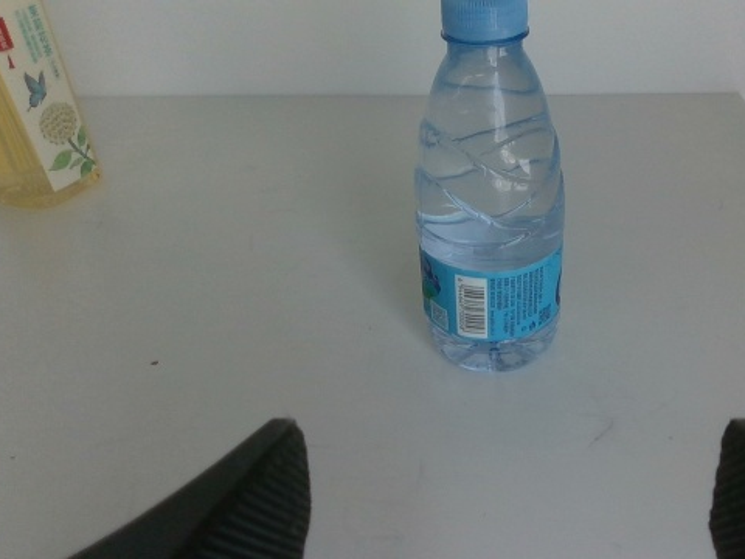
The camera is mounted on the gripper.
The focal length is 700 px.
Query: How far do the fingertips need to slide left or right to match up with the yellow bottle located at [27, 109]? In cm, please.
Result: Best guess: 28.4cm left.
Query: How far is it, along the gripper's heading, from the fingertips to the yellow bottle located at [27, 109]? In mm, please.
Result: The yellow bottle located at [27, 109] is 339mm ahead.
